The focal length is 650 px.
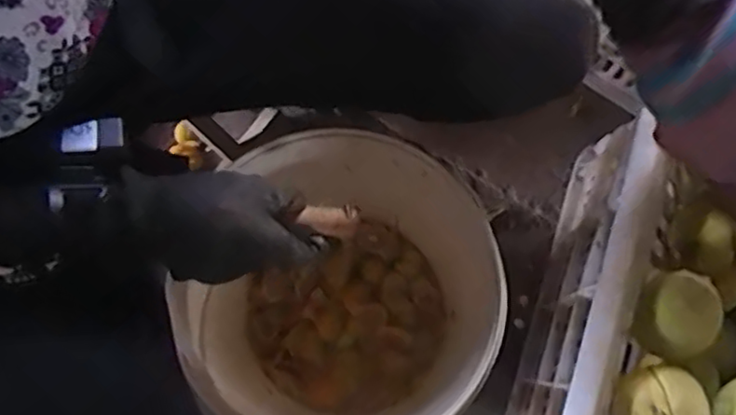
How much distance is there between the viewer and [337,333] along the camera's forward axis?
2.426ft

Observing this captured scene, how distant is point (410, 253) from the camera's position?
765 mm

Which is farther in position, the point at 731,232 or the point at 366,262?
the point at 366,262

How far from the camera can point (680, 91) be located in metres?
0.342

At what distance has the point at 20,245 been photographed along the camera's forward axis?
373 mm

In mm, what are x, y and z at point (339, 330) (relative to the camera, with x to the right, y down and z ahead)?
(-33, 141, 739)

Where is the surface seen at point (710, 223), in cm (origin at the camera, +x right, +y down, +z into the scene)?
(22.3, 1.1, 43.4)

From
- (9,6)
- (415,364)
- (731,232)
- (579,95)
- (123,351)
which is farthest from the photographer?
(579,95)

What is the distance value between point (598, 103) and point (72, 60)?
63.0cm

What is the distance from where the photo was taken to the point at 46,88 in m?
0.380

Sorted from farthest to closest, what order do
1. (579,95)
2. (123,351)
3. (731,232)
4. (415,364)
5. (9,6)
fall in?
(579,95) → (415,364) → (731,232) → (123,351) → (9,6)

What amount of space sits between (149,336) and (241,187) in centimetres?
11.2

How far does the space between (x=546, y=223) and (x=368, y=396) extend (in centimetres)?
30.1

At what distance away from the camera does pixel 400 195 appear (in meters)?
0.688

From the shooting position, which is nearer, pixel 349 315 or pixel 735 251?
pixel 735 251

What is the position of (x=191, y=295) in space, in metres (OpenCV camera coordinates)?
(-0.150, 0.075, 0.546)

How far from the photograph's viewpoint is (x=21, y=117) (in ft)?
1.244

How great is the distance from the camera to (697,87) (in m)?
0.337

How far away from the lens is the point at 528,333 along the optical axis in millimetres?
772

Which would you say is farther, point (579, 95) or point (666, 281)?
point (579, 95)

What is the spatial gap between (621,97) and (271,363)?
52.5cm

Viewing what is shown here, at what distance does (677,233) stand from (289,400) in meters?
0.450

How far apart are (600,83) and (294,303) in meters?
0.457
